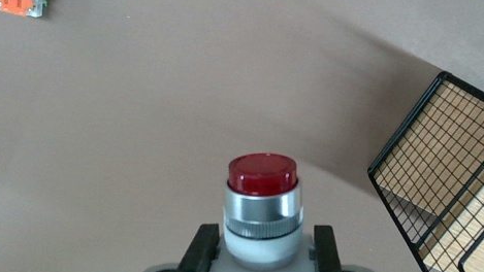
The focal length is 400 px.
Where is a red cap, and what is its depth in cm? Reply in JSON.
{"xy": [262, 173], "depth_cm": 13.1}
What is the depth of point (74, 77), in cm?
44.1
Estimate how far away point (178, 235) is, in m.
0.521
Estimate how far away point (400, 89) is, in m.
0.478
